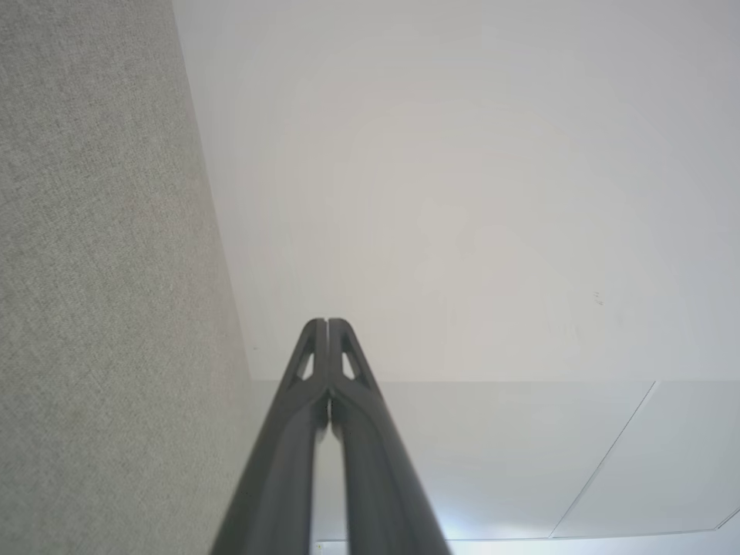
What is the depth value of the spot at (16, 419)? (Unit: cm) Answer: 13.4 centimetres
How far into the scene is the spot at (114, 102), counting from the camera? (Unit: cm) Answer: 19.6 centimetres
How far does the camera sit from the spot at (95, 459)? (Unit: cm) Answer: 17.9 centimetres
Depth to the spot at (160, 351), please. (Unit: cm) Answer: 24.3 centimetres
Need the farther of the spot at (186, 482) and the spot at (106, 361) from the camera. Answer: the spot at (186, 482)
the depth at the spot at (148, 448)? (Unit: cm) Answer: 22.9 centimetres
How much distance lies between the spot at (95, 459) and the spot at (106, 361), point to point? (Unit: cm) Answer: 5.0 centimetres
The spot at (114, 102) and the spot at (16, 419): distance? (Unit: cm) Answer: 16.8 centimetres
